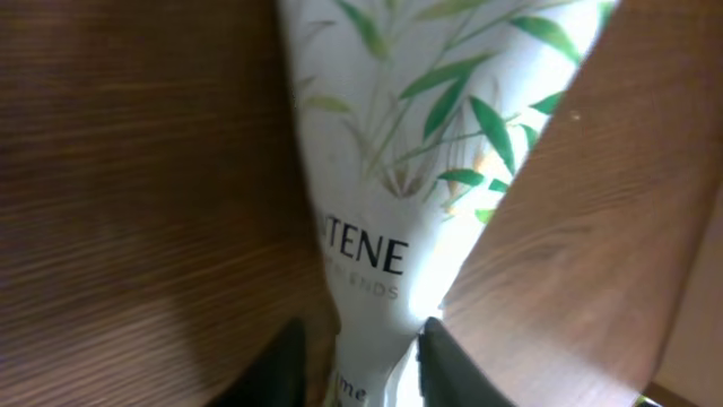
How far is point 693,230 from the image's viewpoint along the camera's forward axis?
44.0 centimetres

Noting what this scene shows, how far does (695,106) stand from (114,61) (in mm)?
426

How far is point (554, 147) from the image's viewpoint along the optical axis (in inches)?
7.47

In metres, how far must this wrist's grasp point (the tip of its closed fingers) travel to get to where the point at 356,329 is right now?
0.01

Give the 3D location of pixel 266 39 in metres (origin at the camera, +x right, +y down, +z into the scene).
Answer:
(-0.023, -0.041, 0.091)

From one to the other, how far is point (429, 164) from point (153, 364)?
0.09m

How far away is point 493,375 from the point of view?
0.22 metres

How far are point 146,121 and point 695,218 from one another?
1.871ft

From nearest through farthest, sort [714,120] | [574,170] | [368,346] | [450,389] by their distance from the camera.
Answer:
1. [450,389]
2. [368,346]
3. [574,170]
4. [714,120]

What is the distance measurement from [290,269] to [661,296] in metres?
0.51

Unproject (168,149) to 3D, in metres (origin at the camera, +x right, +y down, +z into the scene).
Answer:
(-0.044, -0.012, 0.085)

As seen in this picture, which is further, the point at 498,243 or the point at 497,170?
the point at 498,243

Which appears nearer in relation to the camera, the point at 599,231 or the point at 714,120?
the point at 599,231

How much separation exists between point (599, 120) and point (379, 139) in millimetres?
195

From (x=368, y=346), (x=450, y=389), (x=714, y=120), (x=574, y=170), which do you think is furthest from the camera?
(x=714, y=120)

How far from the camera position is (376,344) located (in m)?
0.08

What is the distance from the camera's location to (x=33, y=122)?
0.229 feet

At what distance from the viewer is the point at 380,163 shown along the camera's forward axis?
0.257 ft

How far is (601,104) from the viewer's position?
210 millimetres

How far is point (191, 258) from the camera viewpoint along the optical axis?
0.09 m

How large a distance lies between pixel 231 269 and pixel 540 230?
0.562 feet

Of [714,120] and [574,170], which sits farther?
[714,120]

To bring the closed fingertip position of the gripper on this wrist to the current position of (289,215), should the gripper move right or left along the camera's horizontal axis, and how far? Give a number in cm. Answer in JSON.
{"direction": "left", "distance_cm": 2.0}

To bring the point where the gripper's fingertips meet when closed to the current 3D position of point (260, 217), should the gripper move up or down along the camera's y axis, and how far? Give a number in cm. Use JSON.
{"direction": "up", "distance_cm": 3.0}

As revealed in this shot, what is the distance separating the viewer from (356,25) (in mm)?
77

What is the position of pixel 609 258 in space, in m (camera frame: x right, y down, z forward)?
(0.198, 0.044, 0.287)

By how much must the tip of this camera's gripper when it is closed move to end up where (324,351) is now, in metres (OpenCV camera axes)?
(-0.012, 0.018, 0.036)
